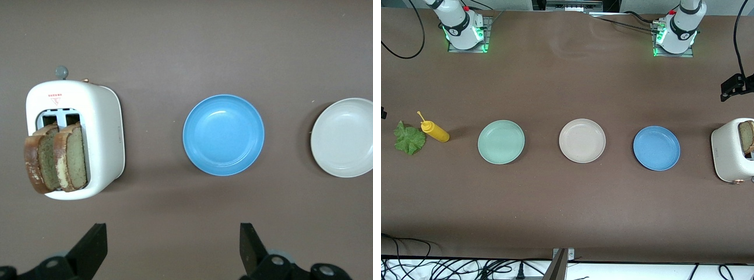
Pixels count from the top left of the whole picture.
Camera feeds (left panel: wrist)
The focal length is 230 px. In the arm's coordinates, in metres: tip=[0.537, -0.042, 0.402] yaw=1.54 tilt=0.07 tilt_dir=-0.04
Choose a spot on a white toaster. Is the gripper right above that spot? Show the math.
White toaster: at (105, 135)
Where the gripper would land: (184, 142)
Offset right in the image ≈ -0.150 m
Offset up in the image ≈ 0.035 m
Image right, in the arm's axes = (cos(yaw), sin(yaw)) = (cos(1.54), sin(1.54)) = (0.031, 1.000)
Image up, in the arm's axes = (-sin(yaw), cos(yaw)) = (-1.000, 0.031)
Move = offset right × image right + offset up × image up = -0.150 × (0.031, 1.000) + 0.035 × (-1.000, 0.031) = (-0.040, -0.149) m
Goal = tip + move = (0.537, -0.042) + (-0.040, -0.149) = (0.497, -0.191) m
Length of the move = √((-0.040)² + (-0.149)²) = 0.154 m
Lined up (within 0.02 m)? 0.154 ≥ 0.02, so no
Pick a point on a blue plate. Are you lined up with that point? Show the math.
Blue plate: at (223, 135)
Where the gripper would land: (184, 142)
Offset right in the image ≈ 0.098 m
Offset up in the image ≈ 0.014 m
Image right, in the arm's axes = (cos(yaw), sin(yaw)) = (cos(1.54), sin(1.54)) = (0.031, 1.000)
Image up, in the arm's axes = (-sin(yaw), cos(yaw)) = (-1.000, 0.031)
Move = offset right × image right + offset up × image up = 0.098 × (0.031, 1.000) + 0.014 × (-1.000, 0.031) = (-0.011, 0.098) m
Goal = tip + move = (0.537, -0.042) + (-0.011, 0.098) = (0.526, 0.056) m
Length of the move = √((-0.011)² + 0.098²) = 0.099 m
Lined up (within 0.02 m)? 0.099 ≥ 0.02, so no
